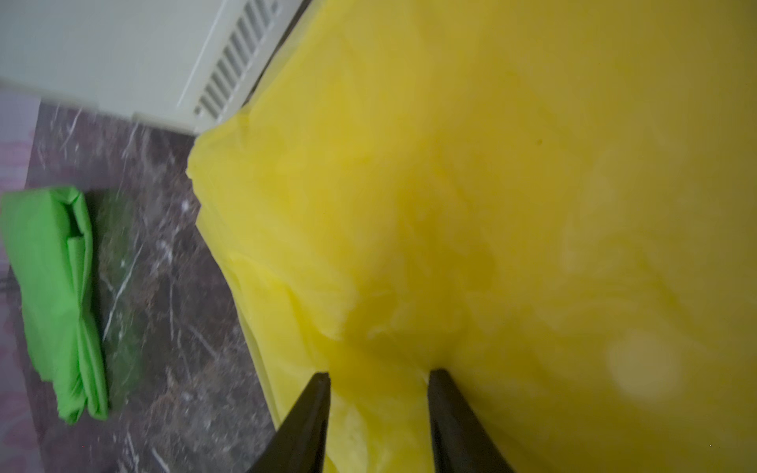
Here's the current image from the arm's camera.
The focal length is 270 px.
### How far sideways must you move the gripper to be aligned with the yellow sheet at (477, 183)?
3.2 cm right

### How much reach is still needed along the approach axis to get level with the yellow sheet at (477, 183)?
Approximately 2.2 cm

